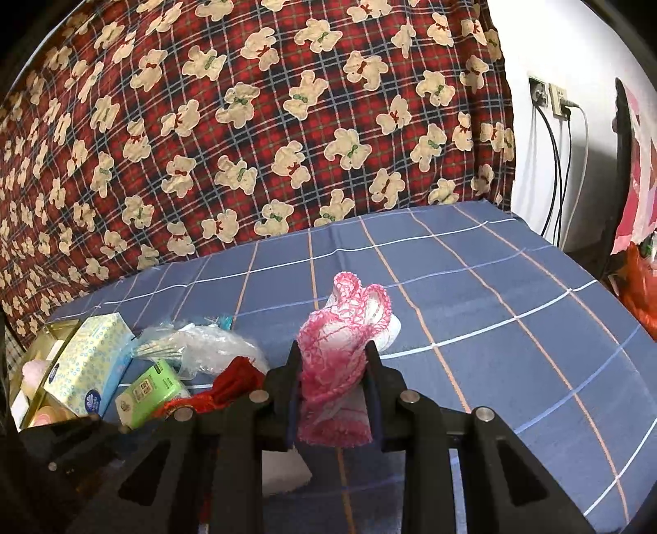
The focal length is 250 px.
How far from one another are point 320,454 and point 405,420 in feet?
0.30

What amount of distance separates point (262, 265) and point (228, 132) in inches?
8.61

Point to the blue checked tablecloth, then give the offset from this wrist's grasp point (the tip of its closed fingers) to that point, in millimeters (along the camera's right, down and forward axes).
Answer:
[492, 296], offset (160, -23, 86)

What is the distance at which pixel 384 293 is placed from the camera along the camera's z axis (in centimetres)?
14.7

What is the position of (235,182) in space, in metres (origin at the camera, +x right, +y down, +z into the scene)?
(-0.157, -0.164, 0.368)

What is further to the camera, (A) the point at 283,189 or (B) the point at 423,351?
(A) the point at 283,189

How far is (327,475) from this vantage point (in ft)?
0.38

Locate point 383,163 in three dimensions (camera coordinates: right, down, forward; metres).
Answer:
(0.086, -0.199, 0.381)

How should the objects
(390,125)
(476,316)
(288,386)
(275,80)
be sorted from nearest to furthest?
(288,386), (476,316), (275,80), (390,125)

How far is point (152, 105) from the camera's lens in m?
0.24

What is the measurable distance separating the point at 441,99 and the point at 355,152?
0.19m

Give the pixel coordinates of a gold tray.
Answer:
(61,328)

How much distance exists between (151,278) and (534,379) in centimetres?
54.6

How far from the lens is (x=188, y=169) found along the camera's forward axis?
0.33 metres

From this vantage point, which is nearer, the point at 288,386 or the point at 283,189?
the point at 288,386

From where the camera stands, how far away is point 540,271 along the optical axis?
22.3 cm

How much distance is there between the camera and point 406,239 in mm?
337

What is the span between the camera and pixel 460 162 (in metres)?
0.39

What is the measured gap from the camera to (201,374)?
192 mm
